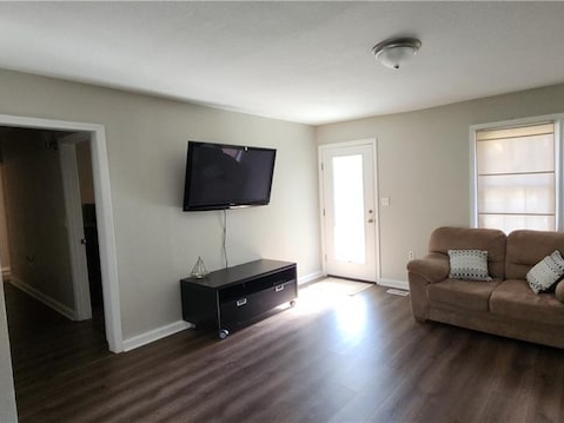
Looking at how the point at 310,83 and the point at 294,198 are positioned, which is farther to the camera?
the point at 294,198

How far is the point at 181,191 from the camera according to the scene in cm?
373

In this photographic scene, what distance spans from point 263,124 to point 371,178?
1573mm

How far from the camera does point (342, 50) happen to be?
2338mm

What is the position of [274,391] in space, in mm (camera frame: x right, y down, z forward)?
(-41, 1237, 2488)

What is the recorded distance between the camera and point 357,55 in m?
2.44

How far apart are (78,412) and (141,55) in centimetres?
236

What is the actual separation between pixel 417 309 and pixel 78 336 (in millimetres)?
3338

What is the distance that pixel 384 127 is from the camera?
4.52 metres

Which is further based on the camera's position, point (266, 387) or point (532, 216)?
point (532, 216)

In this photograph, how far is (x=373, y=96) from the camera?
353cm

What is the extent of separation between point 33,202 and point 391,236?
4.58m

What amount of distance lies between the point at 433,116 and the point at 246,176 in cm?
228

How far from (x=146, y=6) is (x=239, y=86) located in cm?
142

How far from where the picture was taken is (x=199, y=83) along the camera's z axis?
3093 mm

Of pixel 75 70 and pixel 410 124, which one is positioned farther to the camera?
pixel 410 124

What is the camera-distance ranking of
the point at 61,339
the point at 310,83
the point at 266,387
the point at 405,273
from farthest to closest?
1. the point at 405,273
2. the point at 61,339
3. the point at 310,83
4. the point at 266,387

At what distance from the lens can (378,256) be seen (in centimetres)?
475

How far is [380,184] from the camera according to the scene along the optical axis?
4.61m

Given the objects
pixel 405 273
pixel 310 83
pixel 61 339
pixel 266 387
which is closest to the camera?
pixel 266 387

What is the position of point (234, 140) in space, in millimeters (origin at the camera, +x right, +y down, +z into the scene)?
(-527, -814, 4221)

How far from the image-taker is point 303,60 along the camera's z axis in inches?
100

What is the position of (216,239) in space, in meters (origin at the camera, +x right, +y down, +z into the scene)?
(-0.71, 0.31, 4.06)
